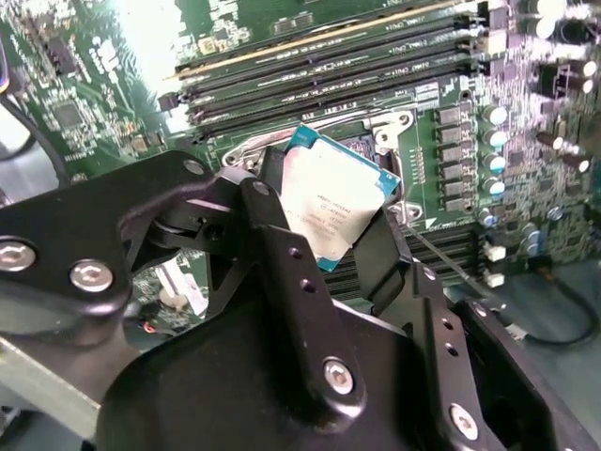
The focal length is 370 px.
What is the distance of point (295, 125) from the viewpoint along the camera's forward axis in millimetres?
194

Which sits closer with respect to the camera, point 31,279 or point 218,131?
point 31,279

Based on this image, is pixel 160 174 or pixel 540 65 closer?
pixel 160 174

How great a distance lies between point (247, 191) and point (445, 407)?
7.4 cm

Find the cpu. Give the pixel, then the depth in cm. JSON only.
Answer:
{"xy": [340, 194], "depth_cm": 15.2}

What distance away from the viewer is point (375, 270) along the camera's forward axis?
5.60 inches

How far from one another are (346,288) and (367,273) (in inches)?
4.03

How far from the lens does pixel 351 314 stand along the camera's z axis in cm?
9.2

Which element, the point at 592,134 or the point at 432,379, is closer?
the point at 432,379

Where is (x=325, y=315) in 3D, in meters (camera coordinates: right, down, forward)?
(0.005, 0.019, 0.076)

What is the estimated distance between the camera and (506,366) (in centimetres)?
9.8

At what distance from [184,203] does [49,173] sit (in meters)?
0.17

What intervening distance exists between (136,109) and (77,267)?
151mm

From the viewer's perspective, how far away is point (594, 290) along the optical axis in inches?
8.48

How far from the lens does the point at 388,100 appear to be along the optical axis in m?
0.19

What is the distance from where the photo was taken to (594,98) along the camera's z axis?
7.42 inches

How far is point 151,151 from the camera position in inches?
7.99

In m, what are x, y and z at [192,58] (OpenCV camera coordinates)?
(-0.052, -0.079, 0.178)
